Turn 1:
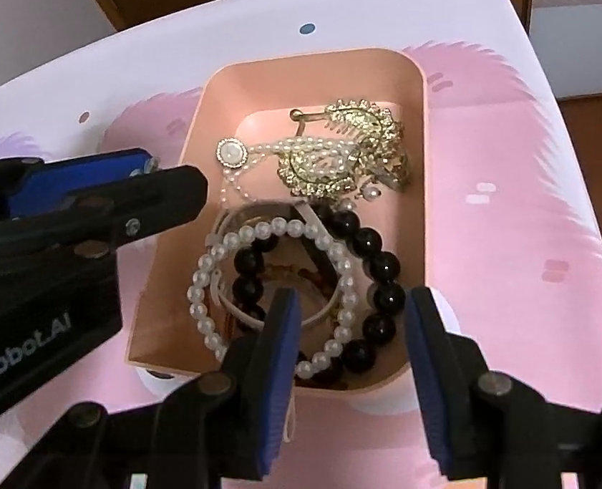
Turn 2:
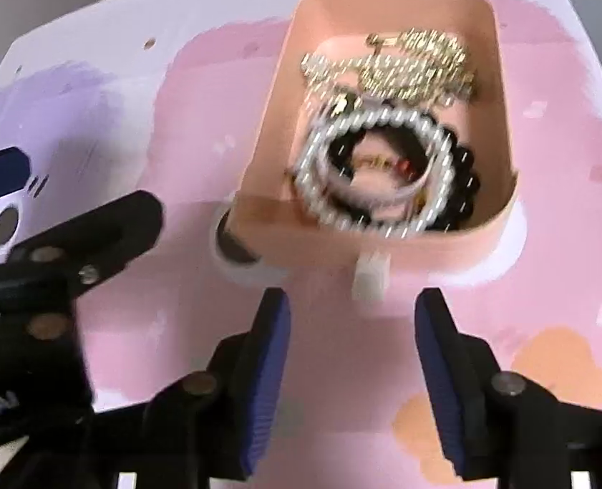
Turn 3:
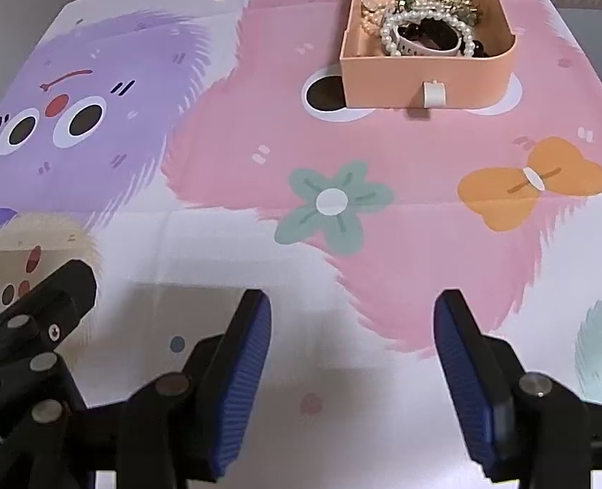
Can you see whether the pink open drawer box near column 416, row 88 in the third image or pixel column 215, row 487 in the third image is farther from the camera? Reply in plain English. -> Out of the pink open drawer box near column 416, row 88 in the third image and pixel column 215, row 487 in the third image, the one further from the camera is the pink open drawer box near column 416, row 88 in the third image.
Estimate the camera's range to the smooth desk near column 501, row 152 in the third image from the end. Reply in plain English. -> The image puts the smooth desk near column 501, row 152 in the third image from the end at a depth of 21.9 cm.
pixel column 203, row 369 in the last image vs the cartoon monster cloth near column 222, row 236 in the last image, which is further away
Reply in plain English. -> Of pixel column 203, row 369 in the last image and the cartoon monster cloth near column 222, row 236 in the last image, the one sitting further away is the cartoon monster cloth near column 222, row 236 in the last image.
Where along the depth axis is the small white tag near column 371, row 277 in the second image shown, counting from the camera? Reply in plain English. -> The small white tag near column 371, row 277 in the second image shown lies at roughly 19.2 cm from the camera.
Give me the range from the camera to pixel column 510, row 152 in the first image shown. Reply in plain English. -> By my estimate, pixel column 510, row 152 in the first image shown is 21.7 cm from the camera.
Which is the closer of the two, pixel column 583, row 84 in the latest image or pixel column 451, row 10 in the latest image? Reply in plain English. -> Of pixel column 583, row 84 in the latest image and pixel column 451, row 10 in the latest image, the one in front from the camera's view is pixel column 583, row 84 in the latest image.
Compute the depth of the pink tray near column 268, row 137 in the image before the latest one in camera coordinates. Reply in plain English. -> The pink tray near column 268, row 137 in the image before the latest one appears at a camera distance of 23.1 cm.
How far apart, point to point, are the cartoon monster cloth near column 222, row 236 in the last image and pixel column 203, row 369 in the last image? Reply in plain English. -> In the real scene, the cartoon monster cloth near column 222, row 236 in the last image and pixel column 203, row 369 in the last image are separated by 20.3 cm, point to point.
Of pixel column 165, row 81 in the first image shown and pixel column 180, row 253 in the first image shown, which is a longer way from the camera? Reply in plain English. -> Measured from the camera, the farther of pixel column 165, row 81 in the first image shown and pixel column 180, row 253 in the first image shown is pixel column 165, row 81 in the first image shown.
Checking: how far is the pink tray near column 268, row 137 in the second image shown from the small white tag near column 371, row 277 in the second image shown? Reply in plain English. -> The vector from the pink tray near column 268, row 137 in the second image shown to the small white tag near column 371, row 277 in the second image shown has a length of 9.5 cm.
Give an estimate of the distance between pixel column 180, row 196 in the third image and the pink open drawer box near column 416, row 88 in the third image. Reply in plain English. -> Measured point to point, pixel column 180, row 196 in the third image and the pink open drawer box near column 416, row 88 in the third image are 19.1 cm apart.
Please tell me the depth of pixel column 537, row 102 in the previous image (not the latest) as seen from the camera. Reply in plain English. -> The estimated depth of pixel column 537, row 102 in the previous image (not the latest) from the camera is 23.2 cm.
